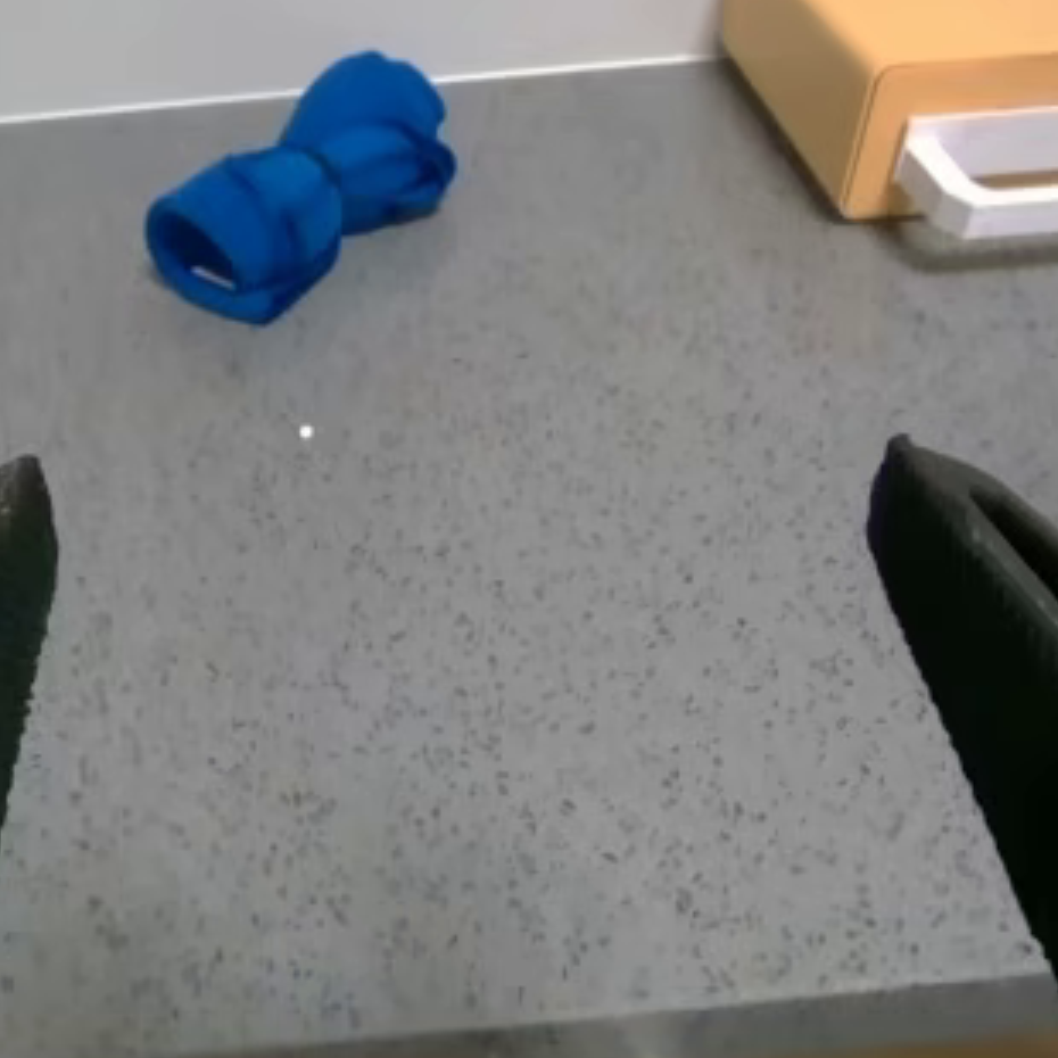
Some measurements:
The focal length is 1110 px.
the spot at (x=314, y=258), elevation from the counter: 15 millimetres
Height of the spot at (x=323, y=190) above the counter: 37 millimetres
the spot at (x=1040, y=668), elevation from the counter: 204 millimetres
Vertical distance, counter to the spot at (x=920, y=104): 59 millimetres
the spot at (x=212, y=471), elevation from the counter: 0 millimetres
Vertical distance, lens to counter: 278 millimetres
